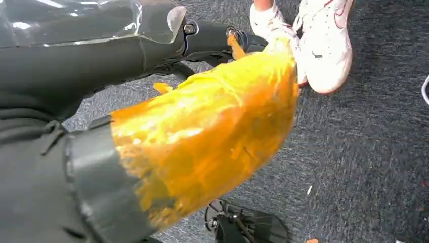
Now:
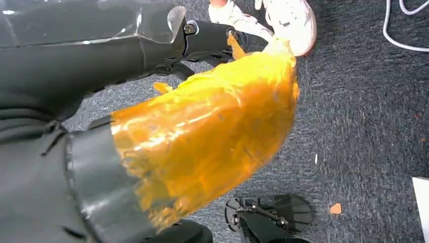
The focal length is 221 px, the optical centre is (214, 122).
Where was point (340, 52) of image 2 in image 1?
[370, 94]
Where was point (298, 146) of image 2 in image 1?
[295, 172]
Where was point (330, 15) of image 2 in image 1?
[373, 52]
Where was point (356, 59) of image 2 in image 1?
[384, 106]
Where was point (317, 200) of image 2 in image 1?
[297, 229]
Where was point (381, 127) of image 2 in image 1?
[384, 182]
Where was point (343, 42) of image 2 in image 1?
[377, 84]
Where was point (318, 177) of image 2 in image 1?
[305, 208]
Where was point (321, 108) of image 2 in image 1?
[331, 143]
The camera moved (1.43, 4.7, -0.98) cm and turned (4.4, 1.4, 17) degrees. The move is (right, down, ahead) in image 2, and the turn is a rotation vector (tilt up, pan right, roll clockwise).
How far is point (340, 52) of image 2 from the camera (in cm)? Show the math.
Same point in image 1: (370, 94)
Lens distortion: small
Corrected for the turn = (370, 94) rotated by (-4.4, -1.4, -17) degrees = (348, 69)
Parallax in y = 69 - 52 = 17 px
Pixels from centre = 69 - 122 = -53 px
Depth = (focal length * move down - pixels from centre * move ahead) / parallax = (221 * 4.7 - (-53) * (-0.98)) / 17 = (1038.7 - 51.94) / 17 = 986.76 / 17 = 58.0 cm
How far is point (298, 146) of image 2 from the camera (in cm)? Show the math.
Same point in image 1: (295, 172)
Lens distortion: small
Corrected for the turn = (295, 172) rotated by (-4.4, -1.4, -17) degrees = (304, 164)
Parallax in y = 164 - 146 = 18 px
Pixels from centre = 164 - 122 = 42 px
Depth = (focal length * move down - pixels from centre * move ahead) / parallax = (221 * 4.7 - 42 * (-0.98)) / 18 = (1038.7 - (-41.16)) / 18 = 1079.86 / 18 = 60.0 cm
